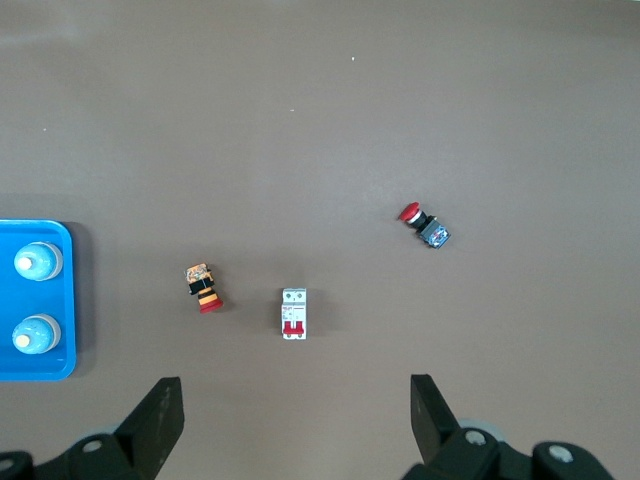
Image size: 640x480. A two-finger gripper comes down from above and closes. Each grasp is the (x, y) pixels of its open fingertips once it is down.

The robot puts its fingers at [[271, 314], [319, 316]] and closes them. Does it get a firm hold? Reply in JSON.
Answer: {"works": true}

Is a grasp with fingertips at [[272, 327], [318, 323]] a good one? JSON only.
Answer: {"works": true}

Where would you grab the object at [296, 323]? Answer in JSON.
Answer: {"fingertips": [[277, 313], [312, 311]]}

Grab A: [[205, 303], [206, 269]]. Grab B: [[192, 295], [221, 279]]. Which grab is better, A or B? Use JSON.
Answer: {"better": "B", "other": "too_narrow"}

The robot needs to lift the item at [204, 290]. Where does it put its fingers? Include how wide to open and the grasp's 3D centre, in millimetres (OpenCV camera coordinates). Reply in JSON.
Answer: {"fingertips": [[187, 292], [224, 280]], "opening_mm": 65, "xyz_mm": [-192, 75, 638]}

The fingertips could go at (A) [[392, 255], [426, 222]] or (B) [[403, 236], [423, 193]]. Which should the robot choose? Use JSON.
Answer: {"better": "B", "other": "finger_hits_object"}

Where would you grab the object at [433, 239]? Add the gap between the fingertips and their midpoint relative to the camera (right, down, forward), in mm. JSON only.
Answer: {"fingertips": [[411, 237], [435, 212]], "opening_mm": 57, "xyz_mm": [165, -27, 630]}

